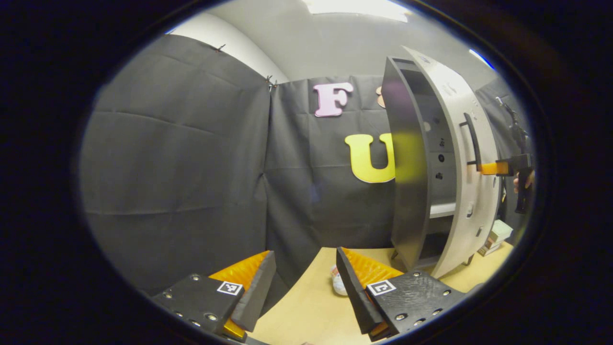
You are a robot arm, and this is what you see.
Q1. Which is closer to where the photo was taken from, the surface at <235, 270> or the surface at <266, 222>? Use a full sentence.
A1. Comparing the surface at <235, 270> with the surface at <266, 222>, the nearer to the camera is the surface at <235, 270>.

Q2. Which is closer to where the photo was taken from, the surface at <211, 102> or the surface at <248, 229>? Use a full sentence.
A2. Comparing the surface at <211, 102> with the surface at <248, 229>, the nearer to the camera is the surface at <211, 102>.

Q3. Which is closer to where the photo was taken from, the surface at <205, 117> or the surface at <281, 62>? Use a full sentence.
A3. Comparing the surface at <205, 117> with the surface at <281, 62>, the nearer to the camera is the surface at <205, 117>.

Q4. depth from camera for the surface at <300, 158>
Use a full sentence.
A4. The camera sees the surface at <300, 158> at a depth of 0.978 m.

Q5. How much is the distance from the surface at <281, 62> to the surface at <211, 102>? Use a full sentence.
A5. The segment joining the surface at <281, 62> and the surface at <211, 102> has a length of 2.198 m.

Q6. How much is the distance from the surface at <266, 222> to the surface at <248, 229>? Use a full sentence.
A6. From the surface at <266, 222> to the surface at <248, 229> it is 0.197 m.

